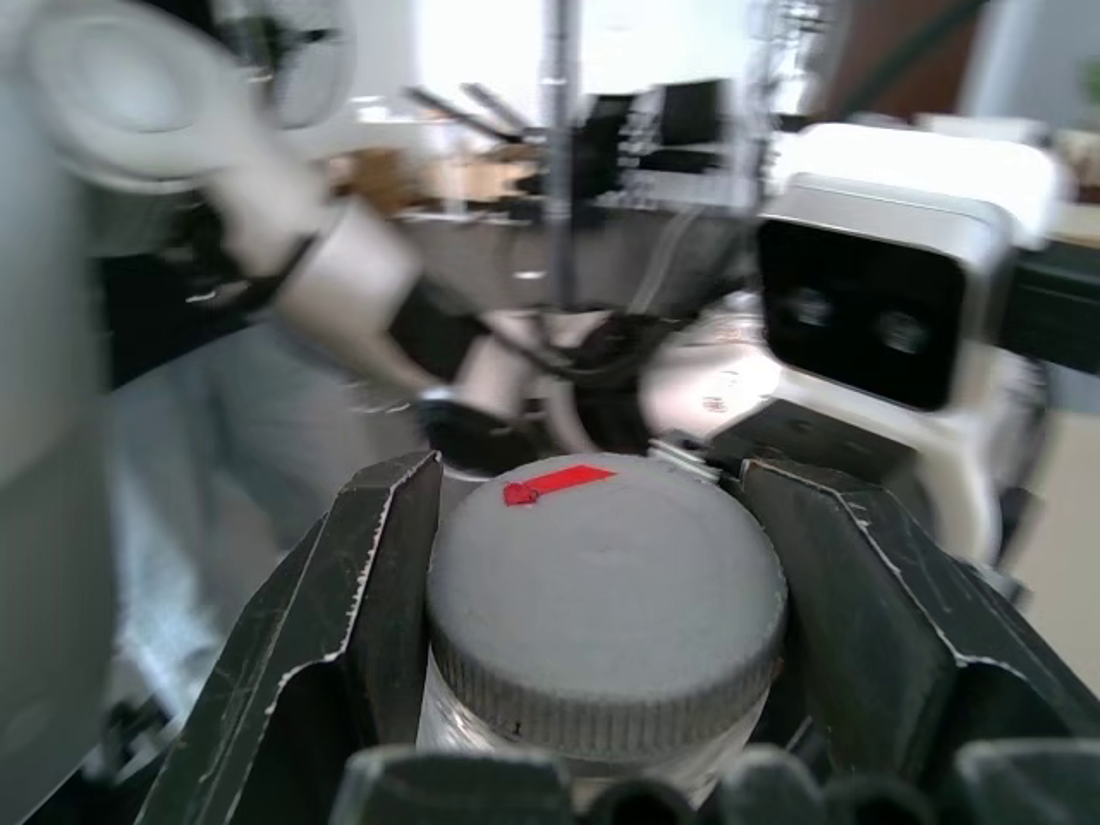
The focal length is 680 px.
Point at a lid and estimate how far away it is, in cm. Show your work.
Pixel: (609, 593)
Edge pixels: (428, 608), (784, 608)
Apparent size = 784 - 428 = 356 px
Actual size ≈ 4.2 cm
Distance = focal length × actual size / apparent size = 680 × 4.2 / 356 = 8.0 cm
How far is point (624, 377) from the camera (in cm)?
27.0
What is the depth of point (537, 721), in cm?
7.1
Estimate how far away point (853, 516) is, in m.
0.075
